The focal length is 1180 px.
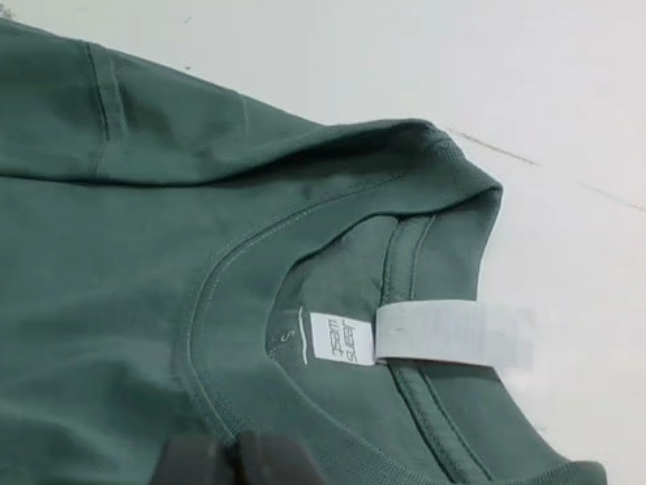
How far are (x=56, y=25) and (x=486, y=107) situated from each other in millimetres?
206

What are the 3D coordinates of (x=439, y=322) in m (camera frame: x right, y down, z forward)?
(0.035, 0.024, 0.368)

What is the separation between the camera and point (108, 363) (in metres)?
0.348

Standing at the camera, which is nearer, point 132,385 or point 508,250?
point 132,385

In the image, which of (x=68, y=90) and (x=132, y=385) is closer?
(x=132, y=385)

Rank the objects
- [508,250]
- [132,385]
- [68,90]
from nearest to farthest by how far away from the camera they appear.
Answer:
[132,385], [508,250], [68,90]

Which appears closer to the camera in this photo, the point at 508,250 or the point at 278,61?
the point at 508,250

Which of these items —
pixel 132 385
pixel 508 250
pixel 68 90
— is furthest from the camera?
pixel 68 90

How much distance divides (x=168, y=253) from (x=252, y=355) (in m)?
0.063

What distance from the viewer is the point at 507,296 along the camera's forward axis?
1.273 ft

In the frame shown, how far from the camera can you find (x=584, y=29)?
21.67 inches

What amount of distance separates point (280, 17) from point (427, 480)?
30.0 cm

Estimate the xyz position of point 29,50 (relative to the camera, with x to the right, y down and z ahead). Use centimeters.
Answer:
(-12.3, -8.1, 48.4)

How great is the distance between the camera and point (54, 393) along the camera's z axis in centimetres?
33.9

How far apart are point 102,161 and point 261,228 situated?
0.075 meters

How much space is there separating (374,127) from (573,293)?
0.310 feet

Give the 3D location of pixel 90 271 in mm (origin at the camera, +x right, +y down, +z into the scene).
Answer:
(-78, 10, 392)

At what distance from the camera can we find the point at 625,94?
0.501m

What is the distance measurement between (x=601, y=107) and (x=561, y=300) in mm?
130

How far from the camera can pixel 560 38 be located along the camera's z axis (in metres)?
0.542

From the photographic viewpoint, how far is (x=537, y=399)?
349 mm

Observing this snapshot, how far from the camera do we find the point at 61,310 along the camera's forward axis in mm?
372

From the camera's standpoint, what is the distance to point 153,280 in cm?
38.7
